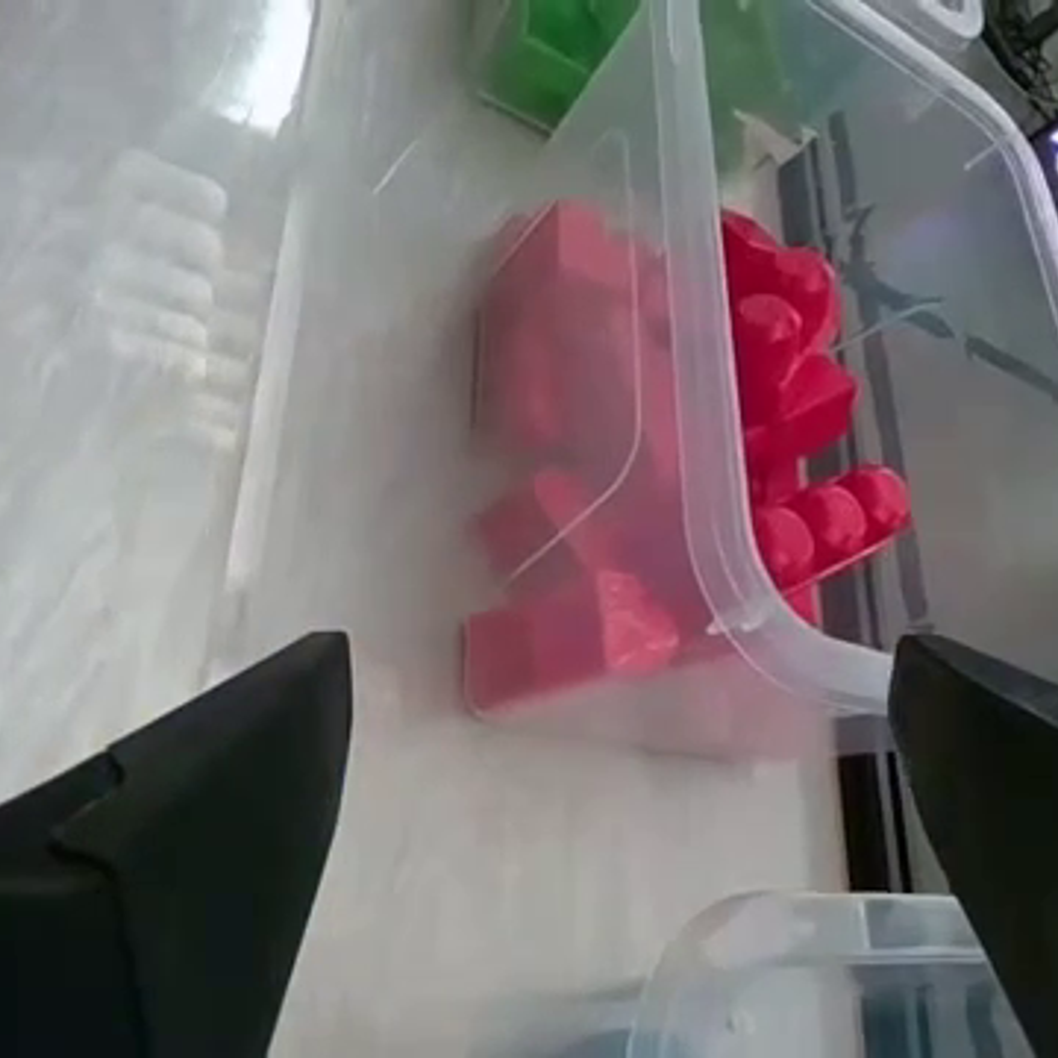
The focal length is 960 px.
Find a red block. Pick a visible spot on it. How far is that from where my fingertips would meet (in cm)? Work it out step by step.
Where the fingertips would meet: pixel (619, 694), depth ≈ 10.9 cm
Red block: pixel (589, 633), depth ≈ 27.6 cm
Forward = object depth - fingertip depth = 27.6 - 10.9 = 16.7 cm
Right of the fingertips ≈ 0.7 cm
Down from the fingertips ≈ 1.1 cm
Straight-line distance = √(forward² + right² + down²) = √(16.7² + 0.7² + 1.1²) = 16.8 cm
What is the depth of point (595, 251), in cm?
30.3
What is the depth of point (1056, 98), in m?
3.313
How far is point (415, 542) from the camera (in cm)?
33.5
